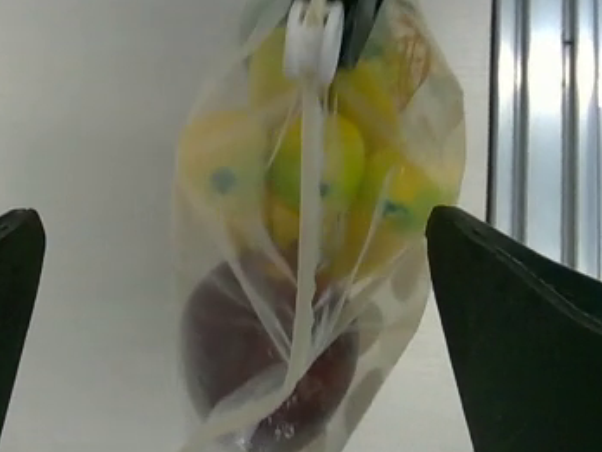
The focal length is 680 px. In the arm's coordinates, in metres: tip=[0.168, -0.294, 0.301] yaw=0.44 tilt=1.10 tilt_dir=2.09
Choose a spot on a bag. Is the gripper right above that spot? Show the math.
Bag: pixel (286, 293)
Going straight down, the gripper lands at: (259, 242)
Gap right in the picture ≈ 0.008 m
Gap up in the picture ≈ -0.015 m
Picture right, in the arm's axes = (cos(yaw), sin(yaw)) = (cos(0.44), sin(0.44)) = (0.905, 0.426)
Picture up, in the arm's axes = (-sin(yaw), cos(yaw)) = (-0.426, 0.905)
Move = gap right · picture right + gap up · picture up = 0.008 · (0.905, 0.426) + (-0.015) · (-0.426, 0.905) = (0.014, -0.010) m
Goal = tip + move = (0.168, -0.294) + (0.014, -0.010) = (0.182, -0.304) m
Distance to move = √(0.014² + (-0.010)²) = 0.017 m
Lined up (within 0.02 m)? 0.017 < 0.02, so yes
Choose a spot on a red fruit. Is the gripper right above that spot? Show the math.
Red fruit: pixel (229, 350)
Going straight down, the gripper lands at: (259, 242)
Gap right in the picture ≈ -0.014 m
Gap up in the picture ≈ -0.032 m
Picture right, in the arm's axes = (cos(yaw), sin(yaw)) = (cos(0.44), sin(0.44)) = (0.905, 0.426)
Picture up, in the arm's axes = (-sin(yaw), cos(yaw)) = (-0.426, 0.905)
Move = gap right · picture right + gap up · picture up = -0.014 · (0.905, 0.426) + (-0.032) · (-0.426, 0.905) = (0.001, -0.035) m
Goal = tip + move = (0.168, -0.294) + (0.001, -0.035) = (0.169, -0.329) m
Distance to move = √(0.001² + (-0.035)²) = 0.035 m
Lined up (within 0.02 m)? 0.035 ≥ 0.02, so no
